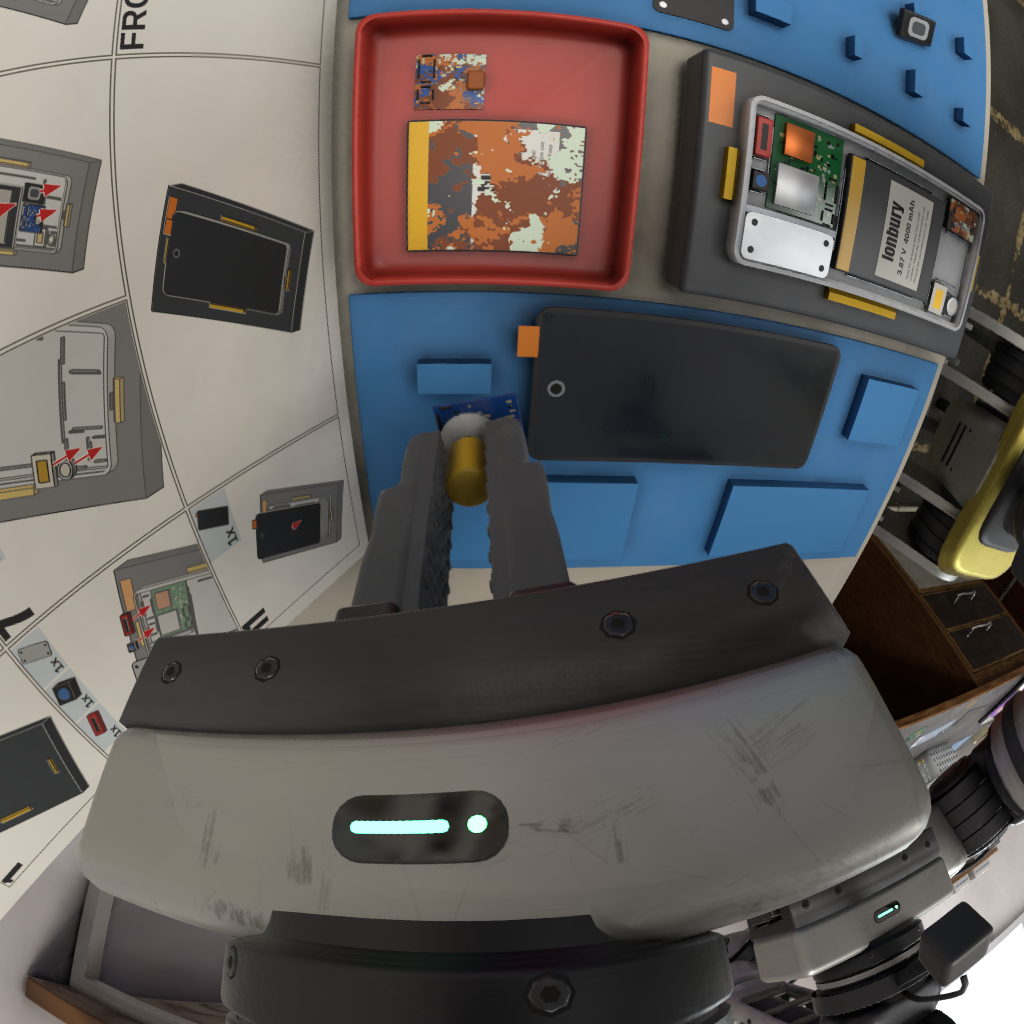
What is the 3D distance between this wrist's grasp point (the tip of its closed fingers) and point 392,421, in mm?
95

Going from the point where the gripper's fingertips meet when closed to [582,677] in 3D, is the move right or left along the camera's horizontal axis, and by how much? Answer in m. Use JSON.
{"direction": "right", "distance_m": 0.022}

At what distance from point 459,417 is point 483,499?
32 mm

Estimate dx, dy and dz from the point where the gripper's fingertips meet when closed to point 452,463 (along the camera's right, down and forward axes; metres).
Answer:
(-0.004, 0.005, -0.014)

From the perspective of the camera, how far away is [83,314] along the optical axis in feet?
0.308

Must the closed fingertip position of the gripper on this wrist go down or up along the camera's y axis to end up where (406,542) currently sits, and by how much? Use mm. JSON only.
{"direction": "down", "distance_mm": 25}

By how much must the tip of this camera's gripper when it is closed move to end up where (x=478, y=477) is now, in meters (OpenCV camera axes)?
(0.004, 0.009, -0.017)

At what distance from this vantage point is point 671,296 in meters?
0.202

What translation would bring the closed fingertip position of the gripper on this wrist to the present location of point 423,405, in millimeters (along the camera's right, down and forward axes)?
(-29, -33, 75)

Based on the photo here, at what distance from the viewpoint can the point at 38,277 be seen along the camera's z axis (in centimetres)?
7.6

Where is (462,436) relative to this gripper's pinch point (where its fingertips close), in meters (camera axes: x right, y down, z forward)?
(-0.002, -0.006, 0.003)

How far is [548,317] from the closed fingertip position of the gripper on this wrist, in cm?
8.3

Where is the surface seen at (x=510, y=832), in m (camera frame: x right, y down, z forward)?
(0.000, 0.031, 0.040)

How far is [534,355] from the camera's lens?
204mm

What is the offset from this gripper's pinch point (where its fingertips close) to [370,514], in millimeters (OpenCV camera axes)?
(-67, 20, 115)

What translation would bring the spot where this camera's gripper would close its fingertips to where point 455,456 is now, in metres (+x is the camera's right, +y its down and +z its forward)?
(-0.003, 0.003, -0.011)

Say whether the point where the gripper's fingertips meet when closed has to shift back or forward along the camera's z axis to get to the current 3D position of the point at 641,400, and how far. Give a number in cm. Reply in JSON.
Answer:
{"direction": "forward", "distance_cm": 6.9}

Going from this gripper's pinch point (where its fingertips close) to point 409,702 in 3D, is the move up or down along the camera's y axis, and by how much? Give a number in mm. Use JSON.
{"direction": "down", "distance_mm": 42}
